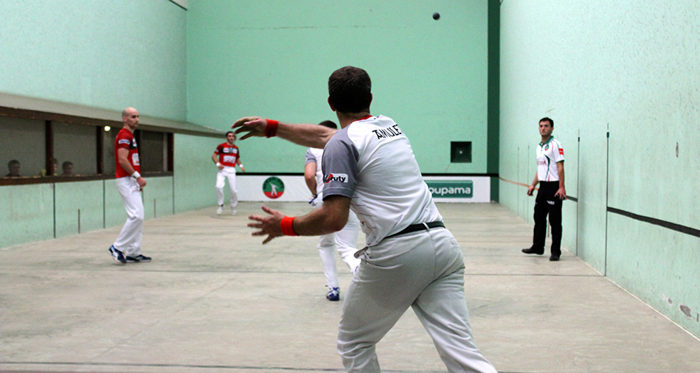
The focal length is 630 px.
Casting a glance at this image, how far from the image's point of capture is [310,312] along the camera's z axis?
5000mm

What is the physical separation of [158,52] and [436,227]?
14.8 m

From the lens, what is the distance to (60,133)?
10.0 meters

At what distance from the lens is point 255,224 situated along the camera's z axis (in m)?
2.51

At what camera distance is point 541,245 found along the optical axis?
7.92m

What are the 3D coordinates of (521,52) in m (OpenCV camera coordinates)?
(3.62, -2.82, 13.33)

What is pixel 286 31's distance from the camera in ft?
59.7

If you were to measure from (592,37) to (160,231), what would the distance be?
7.38 m

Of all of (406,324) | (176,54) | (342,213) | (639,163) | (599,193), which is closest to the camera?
(342,213)

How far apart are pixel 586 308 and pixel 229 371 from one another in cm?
304

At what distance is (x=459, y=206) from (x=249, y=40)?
765 cm

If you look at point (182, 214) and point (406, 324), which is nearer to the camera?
point (406, 324)

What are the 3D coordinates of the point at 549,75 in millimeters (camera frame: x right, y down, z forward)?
(3194, -1780, 10148)

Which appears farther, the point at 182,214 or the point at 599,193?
the point at 182,214

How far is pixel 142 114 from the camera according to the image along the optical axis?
48.6 ft

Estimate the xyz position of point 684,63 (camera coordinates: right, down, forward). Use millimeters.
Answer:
(2403, -888, 4551)

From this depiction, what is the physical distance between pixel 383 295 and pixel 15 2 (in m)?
9.66

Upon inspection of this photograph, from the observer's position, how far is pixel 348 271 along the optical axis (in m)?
7.16

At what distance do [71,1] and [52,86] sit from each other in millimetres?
1684

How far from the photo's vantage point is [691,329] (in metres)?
4.32

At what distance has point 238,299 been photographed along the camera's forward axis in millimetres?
5465

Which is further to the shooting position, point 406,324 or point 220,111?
point 220,111

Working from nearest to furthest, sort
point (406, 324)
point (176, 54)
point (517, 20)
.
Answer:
point (406, 324)
point (517, 20)
point (176, 54)
